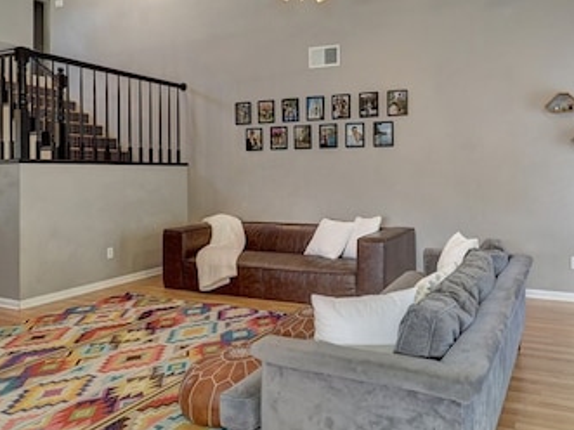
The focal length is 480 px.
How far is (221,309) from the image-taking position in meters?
4.83

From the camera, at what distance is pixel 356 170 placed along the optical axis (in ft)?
18.6

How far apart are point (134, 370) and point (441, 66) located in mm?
4070

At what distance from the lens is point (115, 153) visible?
6.91 meters

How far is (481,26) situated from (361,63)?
1.42 metres

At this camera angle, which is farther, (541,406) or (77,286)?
(77,286)

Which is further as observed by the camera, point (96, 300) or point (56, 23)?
point (56, 23)

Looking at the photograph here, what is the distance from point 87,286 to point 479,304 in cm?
475

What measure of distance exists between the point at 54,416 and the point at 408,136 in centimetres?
401

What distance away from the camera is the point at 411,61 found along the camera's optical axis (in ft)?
17.0

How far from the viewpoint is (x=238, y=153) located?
6.54m

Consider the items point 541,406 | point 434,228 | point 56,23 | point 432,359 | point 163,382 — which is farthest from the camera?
point 56,23

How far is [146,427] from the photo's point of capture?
2.76m

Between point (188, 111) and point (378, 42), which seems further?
point (188, 111)

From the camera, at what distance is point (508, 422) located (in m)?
2.53

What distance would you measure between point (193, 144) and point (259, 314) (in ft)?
10.4

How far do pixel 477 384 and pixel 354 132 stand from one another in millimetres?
4334

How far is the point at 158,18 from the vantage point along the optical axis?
7.06m

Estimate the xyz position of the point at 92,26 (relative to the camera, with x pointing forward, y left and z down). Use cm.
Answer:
(777, 296, -297)

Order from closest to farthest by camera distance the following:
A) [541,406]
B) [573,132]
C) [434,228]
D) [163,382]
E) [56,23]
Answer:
1. [541,406]
2. [163,382]
3. [573,132]
4. [434,228]
5. [56,23]

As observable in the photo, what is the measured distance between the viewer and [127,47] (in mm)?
7426

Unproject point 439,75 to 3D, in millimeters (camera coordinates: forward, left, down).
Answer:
(5045, -1707, -1563)

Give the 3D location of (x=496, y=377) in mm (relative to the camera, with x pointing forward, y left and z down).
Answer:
(2070, -922, 698)
